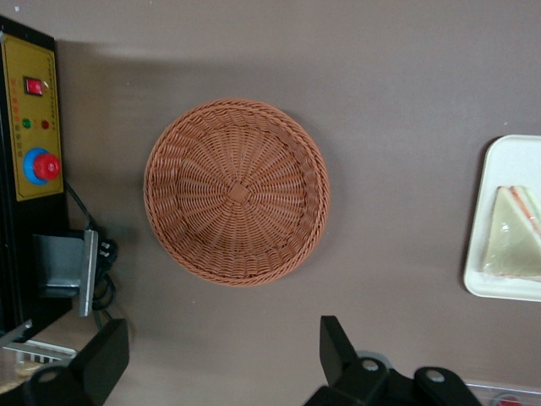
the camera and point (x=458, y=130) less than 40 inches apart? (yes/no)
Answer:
yes
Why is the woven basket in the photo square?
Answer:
The woven basket is not square; it is round.
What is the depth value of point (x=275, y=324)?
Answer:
23.7 inches
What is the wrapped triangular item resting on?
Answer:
On a white tray.
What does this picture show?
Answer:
A round brown wicker basket sits on a grey surface, with a control box on the left, a wrapped triangular item on a white tray on the right, and black gripper parts at the bottom.
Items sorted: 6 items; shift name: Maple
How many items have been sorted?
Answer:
6 items have been sorted.
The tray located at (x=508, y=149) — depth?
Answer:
19.8 inches
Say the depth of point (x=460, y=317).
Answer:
22.3 inches
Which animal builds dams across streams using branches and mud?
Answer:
The beaver builds dams across streams.
